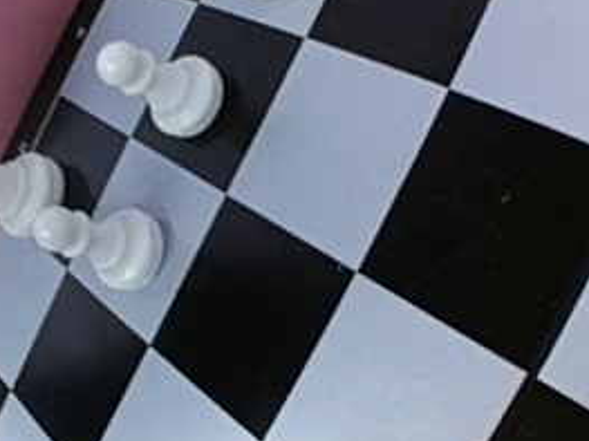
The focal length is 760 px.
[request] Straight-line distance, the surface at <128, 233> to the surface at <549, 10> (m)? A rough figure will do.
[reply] About 0.08 m
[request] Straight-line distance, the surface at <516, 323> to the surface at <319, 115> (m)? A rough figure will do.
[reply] About 0.05 m
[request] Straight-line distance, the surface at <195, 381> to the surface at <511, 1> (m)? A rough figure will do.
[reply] About 0.08 m
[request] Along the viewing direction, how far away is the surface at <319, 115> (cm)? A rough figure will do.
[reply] About 13 cm
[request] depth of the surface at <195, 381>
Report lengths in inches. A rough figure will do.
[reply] About 5 in
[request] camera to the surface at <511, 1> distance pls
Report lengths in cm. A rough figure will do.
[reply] About 11 cm
